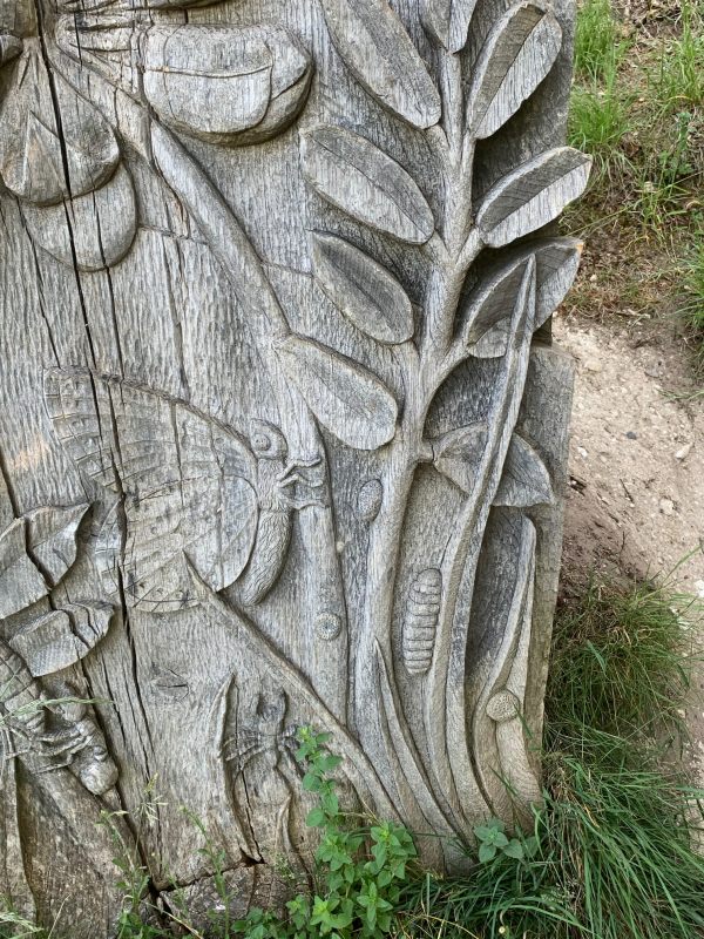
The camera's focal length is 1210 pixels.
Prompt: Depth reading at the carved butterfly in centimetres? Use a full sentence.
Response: The estimated depth of the carved butterfly from the camera is 127 cm.

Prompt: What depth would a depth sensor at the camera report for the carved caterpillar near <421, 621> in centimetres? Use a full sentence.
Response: The camera is separated from the carved caterpillar near <421, 621> by 131 cm.

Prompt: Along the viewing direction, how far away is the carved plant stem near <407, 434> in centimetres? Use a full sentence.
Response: Relative to the camera, the carved plant stem near <407, 434> sits at a depth of 124 cm.

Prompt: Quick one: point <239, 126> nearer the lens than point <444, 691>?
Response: yes

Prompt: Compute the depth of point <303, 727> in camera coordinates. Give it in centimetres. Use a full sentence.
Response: Looking through the camera, point <303, 727> is about 135 cm away.

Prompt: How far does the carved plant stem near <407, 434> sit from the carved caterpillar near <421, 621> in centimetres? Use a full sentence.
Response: The Euclidean distance from the carved caterpillar near <421, 621> to the carved plant stem near <407, 434> measures 21 cm.

